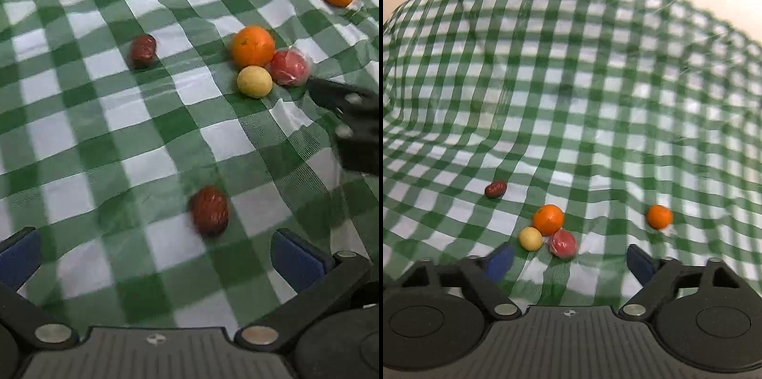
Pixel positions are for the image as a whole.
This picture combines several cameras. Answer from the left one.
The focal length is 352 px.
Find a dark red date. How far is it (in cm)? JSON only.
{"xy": [210, 211], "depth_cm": 21.1}
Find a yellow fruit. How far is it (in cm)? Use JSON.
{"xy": [254, 82], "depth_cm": 26.6}
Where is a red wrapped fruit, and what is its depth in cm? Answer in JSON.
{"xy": [290, 66], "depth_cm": 26.8}
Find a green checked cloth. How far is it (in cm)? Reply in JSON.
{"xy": [75, 123], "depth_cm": 27.0}
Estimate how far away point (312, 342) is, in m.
0.054
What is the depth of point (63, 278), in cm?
20.2
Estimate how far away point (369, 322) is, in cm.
5.6
